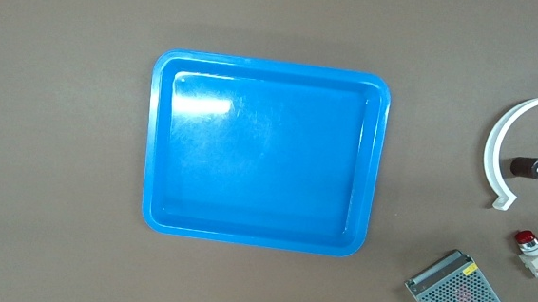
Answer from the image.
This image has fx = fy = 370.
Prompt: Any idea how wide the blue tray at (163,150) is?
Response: 33.3 cm

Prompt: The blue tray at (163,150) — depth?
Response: 54.6 cm

